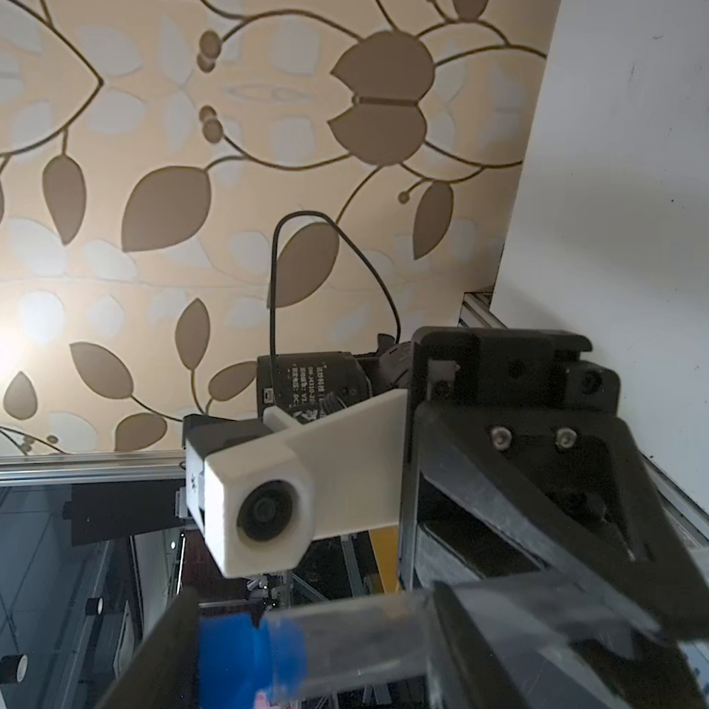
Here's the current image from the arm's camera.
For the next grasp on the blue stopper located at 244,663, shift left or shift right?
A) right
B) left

B)

